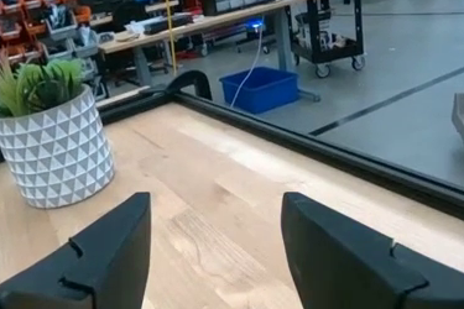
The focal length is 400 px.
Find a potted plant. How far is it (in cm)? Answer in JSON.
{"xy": [43, 119], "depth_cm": 45.2}
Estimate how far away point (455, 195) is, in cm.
33.5
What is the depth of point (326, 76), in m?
3.21
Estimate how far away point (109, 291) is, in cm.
6.6
